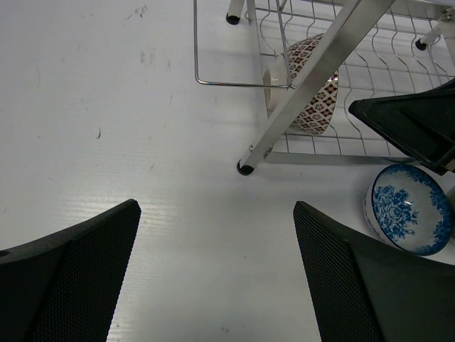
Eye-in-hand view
### Under 90 cm from my fingertips to the blue-white bowl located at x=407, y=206? (Y/N)
Y

